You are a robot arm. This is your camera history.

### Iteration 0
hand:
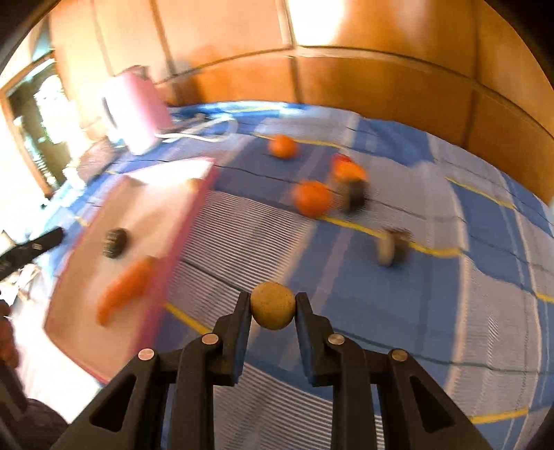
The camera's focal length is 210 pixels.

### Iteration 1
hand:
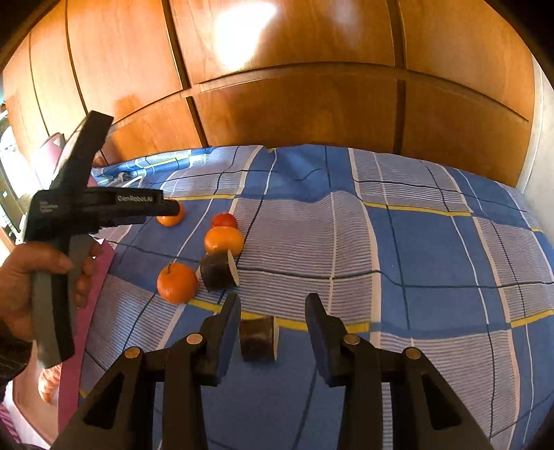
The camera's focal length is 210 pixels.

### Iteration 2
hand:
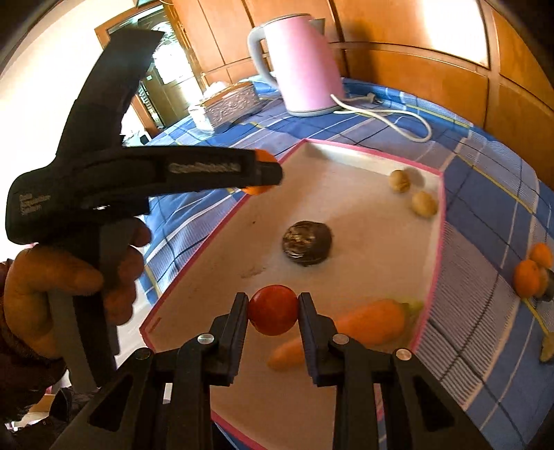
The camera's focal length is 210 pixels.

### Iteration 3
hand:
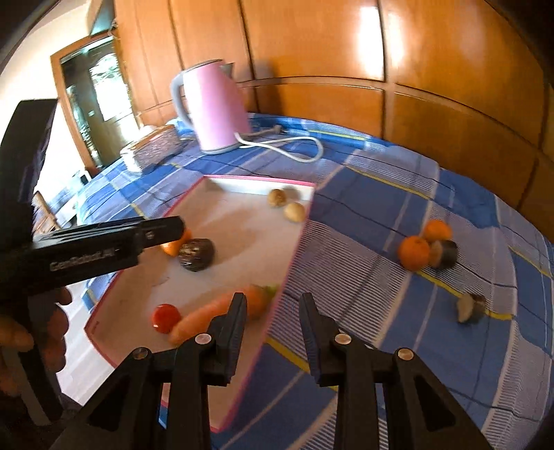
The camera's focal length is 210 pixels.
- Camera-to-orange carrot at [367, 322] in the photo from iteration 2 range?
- Close to 116 millimeters.
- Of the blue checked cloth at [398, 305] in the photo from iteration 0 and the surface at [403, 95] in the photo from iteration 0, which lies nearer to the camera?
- The blue checked cloth at [398, 305] in the photo from iteration 0 is nearer.
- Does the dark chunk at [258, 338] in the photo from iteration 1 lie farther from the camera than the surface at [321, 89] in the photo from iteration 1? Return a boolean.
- false
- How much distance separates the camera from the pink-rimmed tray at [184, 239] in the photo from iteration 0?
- Roughly 211 millimeters.
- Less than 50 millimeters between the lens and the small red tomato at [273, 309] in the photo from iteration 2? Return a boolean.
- false
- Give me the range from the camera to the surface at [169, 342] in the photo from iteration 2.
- Roughly 166 millimeters.
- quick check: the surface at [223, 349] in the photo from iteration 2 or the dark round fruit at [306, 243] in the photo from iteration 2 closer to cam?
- The surface at [223, 349] in the photo from iteration 2 is closer to the camera.
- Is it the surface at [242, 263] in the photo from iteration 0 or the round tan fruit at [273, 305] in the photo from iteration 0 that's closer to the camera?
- The round tan fruit at [273, 305] in the photo from iteration 0, I think.
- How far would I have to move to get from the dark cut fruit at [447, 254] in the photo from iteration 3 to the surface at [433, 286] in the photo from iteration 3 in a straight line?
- That's roughly 39 millimeters.
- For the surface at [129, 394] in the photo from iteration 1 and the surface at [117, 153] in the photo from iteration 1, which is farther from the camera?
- My answer is the surface at [117, 153] in the photo from iteration 1.
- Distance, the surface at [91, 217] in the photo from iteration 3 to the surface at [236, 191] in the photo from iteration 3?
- I'd say 421 millimeters.
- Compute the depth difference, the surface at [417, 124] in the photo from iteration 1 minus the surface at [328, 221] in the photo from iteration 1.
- That's about 50 millimeters.
